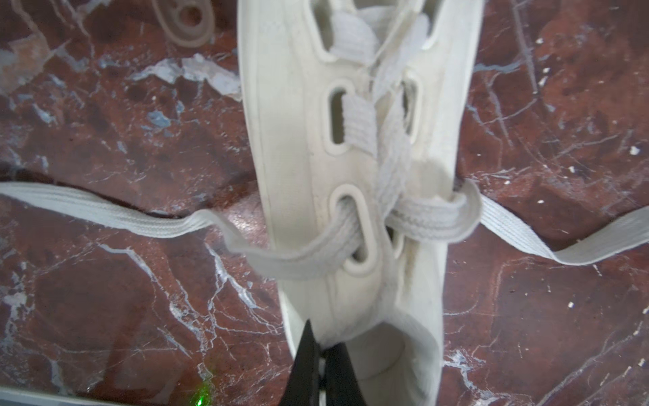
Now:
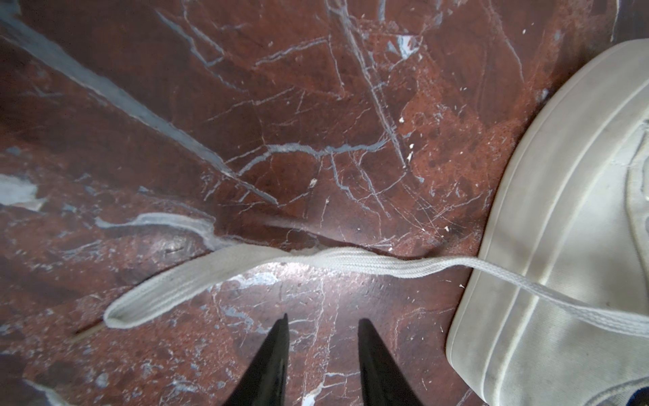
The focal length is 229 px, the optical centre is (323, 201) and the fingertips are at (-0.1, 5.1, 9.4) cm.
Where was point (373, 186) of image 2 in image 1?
[500, 110]
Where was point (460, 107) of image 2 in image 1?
[607, 29]
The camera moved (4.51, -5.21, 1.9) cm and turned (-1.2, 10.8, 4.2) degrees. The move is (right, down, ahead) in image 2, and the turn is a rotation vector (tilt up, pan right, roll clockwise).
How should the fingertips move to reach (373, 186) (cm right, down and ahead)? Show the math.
Match in image 1: (500, 110)
Lens distortion: small
Without the rotation = (500, 110) rotated by (1.2, -10.8, -4.2) degrees = (434, 105)
Disparity in y = 105 - 186 = -81 px
Pixels from centre = 105 - 201 = -96 px
Depth = (focal length * move down - pixels from centre * move ahead) / disparity = (229 * (-5.21) - (-96) * 1.9) / (-81) = (-1193.09 - (-182.4)) / (-81) = -1010.69 / (-81) = 12.5 cm
Right of the camera = (x - centre x) * depth / focal length = (373 - 323) * 12.5 / 229 = 2.7 cm
Down from the camera = (y - centre y) * depth / focal length = (186 - 201) * 12.5 / 229 = -0.8 cm
Offset = (right, down, depth) - fingertips = (2.7, -0.8, 12.5) - (-0.1, 5.1, 9.4) = (2.8, -5.9, 3.1) cm
Would the fingertips close on that exact spot? no
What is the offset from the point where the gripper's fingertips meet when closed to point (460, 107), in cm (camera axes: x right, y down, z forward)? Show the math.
Match in image 1: (607, 29)
Lens distortion: small
Without the rotation = (607, 29) rotated by (1.2, -10.8, -4.2) degrees = (510, 37)
Disparity in y = 37 - 107 = -70 px
Pixels from centre = 37 - 201 = -164 px
Depth = (focal length * move down - pixels from centre * move ahead) / disparity = (229 * (-5.21) - (-164) * 1.9) / (-70) = (-1193.09 - (-311.6)) / (-70) = -881.49 / (-70) = 12.6 cm
Right of the camera: about 7.6 cm
Down from the camera: about -4.8 cm
Offset = (right, down, depth) - fingertips = (7.6, -4.8, 12.6) - (-0.1, 5.1, 9.4) = (7.7, -9.9, 3.2) cm
Would the fingertips close on that exact spot? no
